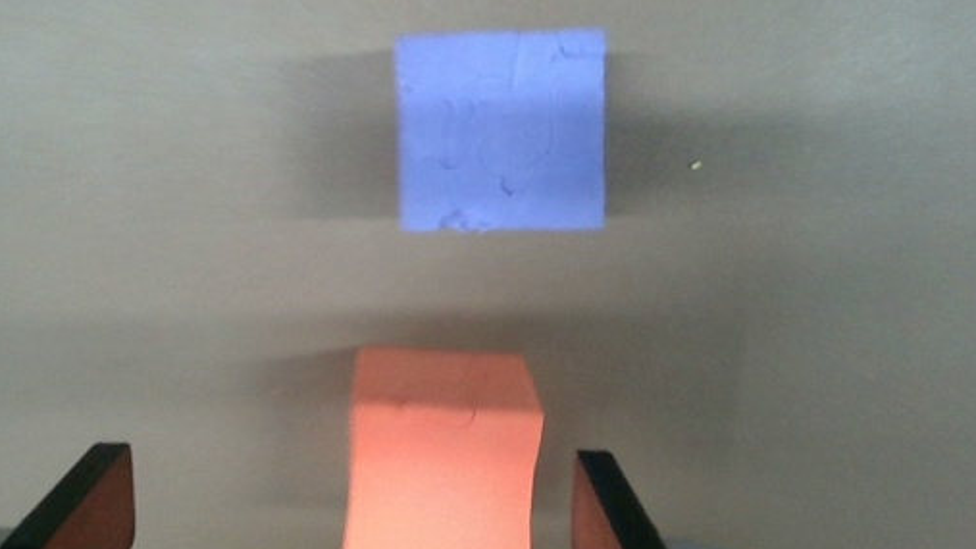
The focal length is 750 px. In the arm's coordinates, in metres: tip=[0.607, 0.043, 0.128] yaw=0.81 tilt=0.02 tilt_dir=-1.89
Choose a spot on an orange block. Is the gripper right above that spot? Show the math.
Orange block: pixel (447, 422)
Spot straight below the gripper: (381, 335)
Error right in the image: about 0.023 m
Error up in the image: about -0.013 m
Image right, in the arm's axes = (cos(yaw), sin(yaw)) = (cos(0.81), sin(0.81)) = (0.689, 0.724)
Image up, in the arm's axes = (-sin(yaw), cos(yaw)) = (-0.724, 0.689)
Move = error right * image right + error up * image up = 0.023 * (0.689, 0.724) + (-0.013) * (-0.724, 0.689) = (0.025, 0.008) m
New position = tip + move = (0.607, 0.043) + (0.025, 0.008) = (0.632, 0.051) m
Distance to move = sqrt(0.025^2 + 0.008^2) = 0.026 m
Lined up (within 0.02 m)? 0.026 >= 0.02, so no
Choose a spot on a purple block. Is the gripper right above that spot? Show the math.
Purple block: pixel (499, 108)
Spot straight below the gripper: (381, 335)
Error right in the image: about 0.040 m
Error up in the image: about 0.086 m
Image right, in the arm's axes = (cos(yaw), sin(yaw)) = (cos(0.81), sin(0.81)) = (0.689, 0.724)
Image up, in the arm's axes = (-sin(yaw), cos(yaw)) = (-0.724, 0.689)
Move = error right * image right + error up * image up = 0.040 * (0.689, 0.724) + 0.086 * (-0.724, 0.689) = (-0.035, 0.088) m
New position = tip + move = (0.607, 0.043) + (-0.035, 0.088) = (0.572, 0.131) m
Distance to move = sqrt((-0.035)^2 + 0.088^2) = 0.095 m
Lined up (within 0.02 m)? 0.095 >= 0.02, so no
